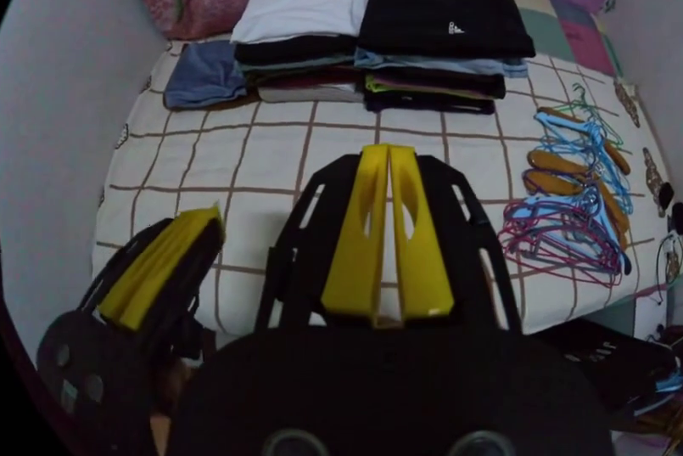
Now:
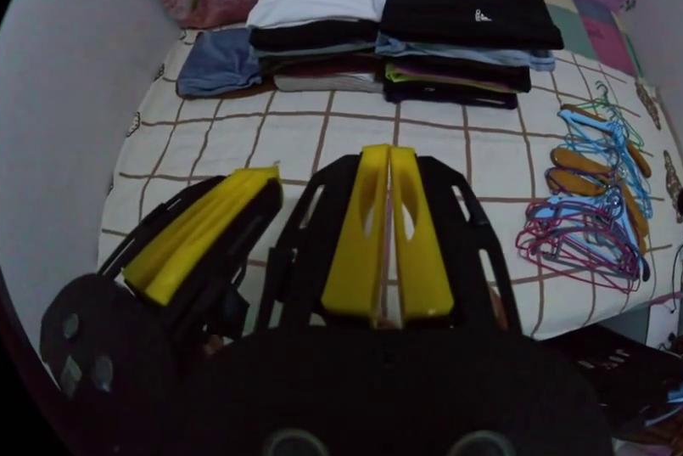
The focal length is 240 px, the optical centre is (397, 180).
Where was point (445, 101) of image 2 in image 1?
[423, 109]
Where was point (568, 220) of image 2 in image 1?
[545, 219]
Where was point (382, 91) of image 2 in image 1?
[362, 101]
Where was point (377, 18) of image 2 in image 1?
[355, 33]
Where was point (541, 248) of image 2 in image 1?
[520, 246]
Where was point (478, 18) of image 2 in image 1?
[451, 30]
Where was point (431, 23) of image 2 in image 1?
[406, 37]
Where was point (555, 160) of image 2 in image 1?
[532, 162]
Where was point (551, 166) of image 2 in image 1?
[528, 167]
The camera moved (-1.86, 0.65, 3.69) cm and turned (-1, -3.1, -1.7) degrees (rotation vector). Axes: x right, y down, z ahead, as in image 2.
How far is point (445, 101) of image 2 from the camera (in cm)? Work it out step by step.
Same point in image 1: (423, 109)
Lens distortion: small
Corrected for the turn = (423, 109) rotated by (1, 3.1, 1.7) degrees = (439, 105)
Parallax in x = 439 - 445 = -6 px, too small to triangulate
Estimated depth ≈ 87.1 cm
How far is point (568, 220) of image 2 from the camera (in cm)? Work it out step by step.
Same point in image 1: (545, 219)
Lens distortion: too large to triangulate
Estimated depth ≈ 72.3 cm
